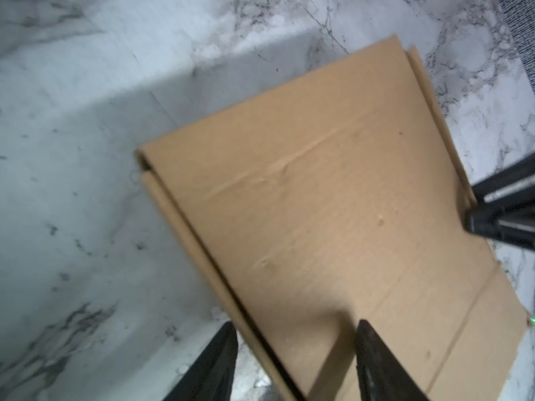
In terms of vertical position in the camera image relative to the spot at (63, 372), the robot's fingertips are further up.
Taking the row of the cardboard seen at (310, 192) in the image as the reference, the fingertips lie below it.
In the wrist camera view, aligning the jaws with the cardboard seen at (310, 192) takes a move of 7 millimeters right and 52 millimeters up.
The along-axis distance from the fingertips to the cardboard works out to 18 millimeters.
